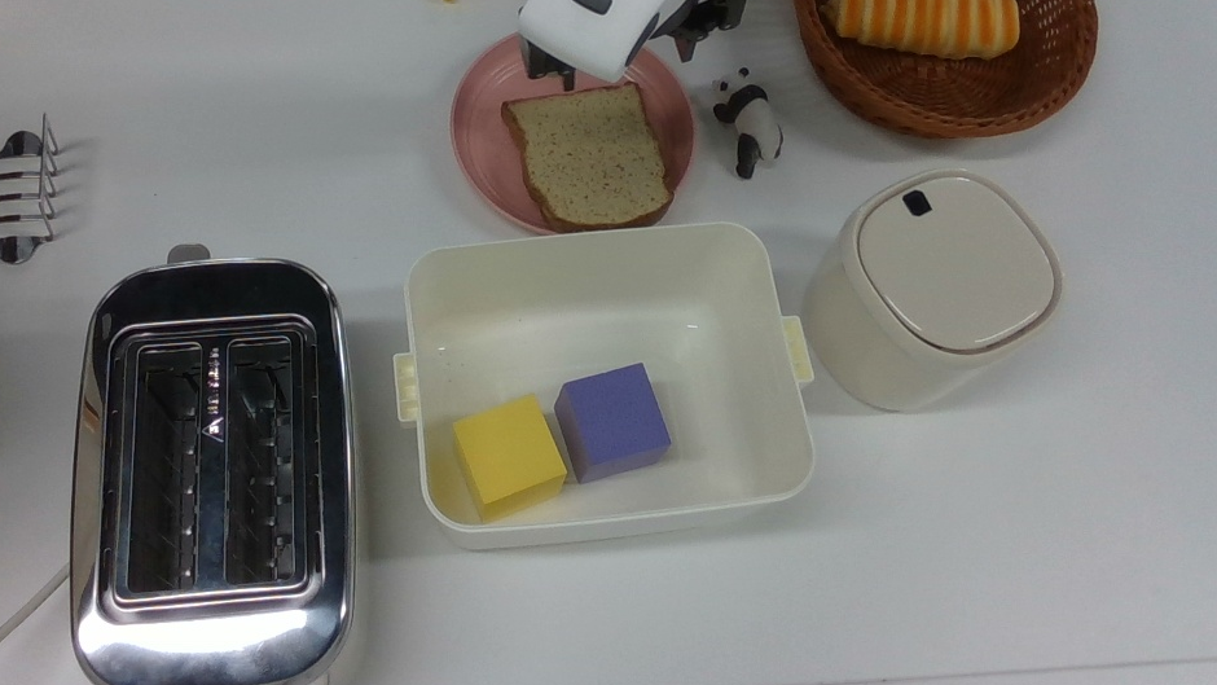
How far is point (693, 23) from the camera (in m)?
0.756
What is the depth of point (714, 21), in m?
0.769
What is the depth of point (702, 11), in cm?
77.0
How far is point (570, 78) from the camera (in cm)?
79.3
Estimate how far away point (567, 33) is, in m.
0.613
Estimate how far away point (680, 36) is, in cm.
75.4
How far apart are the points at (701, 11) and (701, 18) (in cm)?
0.5
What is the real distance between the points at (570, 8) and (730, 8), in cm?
17.1
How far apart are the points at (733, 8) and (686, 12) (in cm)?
7.1
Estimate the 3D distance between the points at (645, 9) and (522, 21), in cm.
6.6
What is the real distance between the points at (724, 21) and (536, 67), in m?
0.127
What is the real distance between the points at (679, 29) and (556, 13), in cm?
15.5
